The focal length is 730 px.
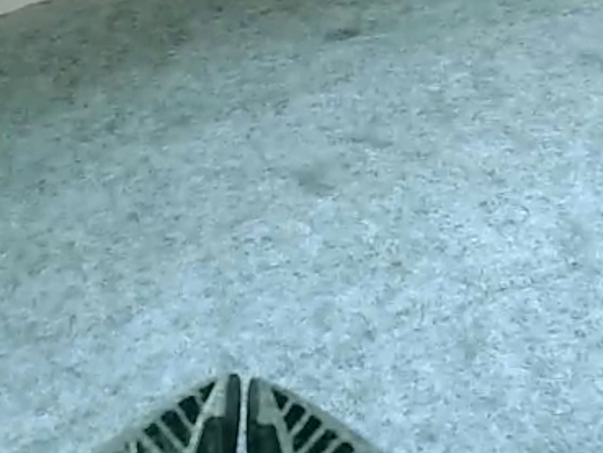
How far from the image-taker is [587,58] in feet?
1.104

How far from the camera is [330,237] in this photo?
0.265 m

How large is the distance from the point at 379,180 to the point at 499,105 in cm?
7.0

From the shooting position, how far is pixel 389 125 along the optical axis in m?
0.312

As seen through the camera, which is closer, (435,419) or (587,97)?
(435,419)

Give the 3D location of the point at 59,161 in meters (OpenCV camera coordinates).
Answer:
(-0.102, -0.027, 0.310)

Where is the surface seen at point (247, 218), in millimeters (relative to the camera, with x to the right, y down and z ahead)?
(-20, -3, 276)

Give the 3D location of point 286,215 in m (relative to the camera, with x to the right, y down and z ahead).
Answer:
(-0.006, -0.004, 0.276)

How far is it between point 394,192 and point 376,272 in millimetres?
42

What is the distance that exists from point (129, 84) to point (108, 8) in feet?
0.244

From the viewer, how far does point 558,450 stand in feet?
0.654

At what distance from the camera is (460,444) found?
0.203 metres

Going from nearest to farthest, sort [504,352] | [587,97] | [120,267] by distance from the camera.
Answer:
[504,352] → [120,267] → [587,97]

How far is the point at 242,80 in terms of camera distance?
0.342 meters

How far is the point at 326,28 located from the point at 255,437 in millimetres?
288

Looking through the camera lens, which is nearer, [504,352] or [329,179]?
[504,352]

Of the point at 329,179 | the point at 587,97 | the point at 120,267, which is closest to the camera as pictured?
the point at 120,267

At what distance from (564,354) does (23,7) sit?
0.334 meters

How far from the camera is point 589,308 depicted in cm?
23.4

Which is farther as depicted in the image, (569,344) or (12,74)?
(12,74)

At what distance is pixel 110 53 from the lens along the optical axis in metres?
0.368

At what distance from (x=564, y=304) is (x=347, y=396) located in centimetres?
7.7

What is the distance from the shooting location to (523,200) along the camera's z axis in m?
0.272
